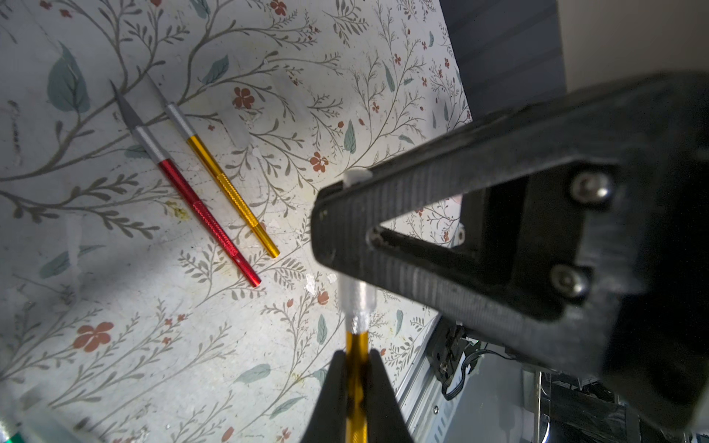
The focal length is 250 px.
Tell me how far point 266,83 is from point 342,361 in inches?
7.85

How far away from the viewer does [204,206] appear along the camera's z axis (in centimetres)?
16.0

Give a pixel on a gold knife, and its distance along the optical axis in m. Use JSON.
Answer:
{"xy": [356, 341], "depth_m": 0.084}

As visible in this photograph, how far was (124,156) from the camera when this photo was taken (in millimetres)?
140

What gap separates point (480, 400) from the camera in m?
0.421

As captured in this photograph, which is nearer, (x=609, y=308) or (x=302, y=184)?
(x=609, y=308)

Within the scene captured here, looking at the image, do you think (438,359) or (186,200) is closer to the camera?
(186,200)

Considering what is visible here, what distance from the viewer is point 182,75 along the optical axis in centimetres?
16.2

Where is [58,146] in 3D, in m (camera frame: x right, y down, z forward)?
(-0.148, -0.035, 0.124)

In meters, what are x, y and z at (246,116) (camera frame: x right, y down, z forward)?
(-0.081, -0.074, 0.188)

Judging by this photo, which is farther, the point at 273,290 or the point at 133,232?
the point at 273,290

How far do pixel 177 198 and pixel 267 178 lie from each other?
0.061 metres

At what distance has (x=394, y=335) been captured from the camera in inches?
11.27

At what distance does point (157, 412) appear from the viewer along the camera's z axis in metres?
0.142

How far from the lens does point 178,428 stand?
0.148m

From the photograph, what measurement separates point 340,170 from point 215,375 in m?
0.182

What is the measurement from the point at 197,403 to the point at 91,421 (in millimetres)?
48

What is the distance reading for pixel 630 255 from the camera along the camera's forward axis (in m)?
0.052
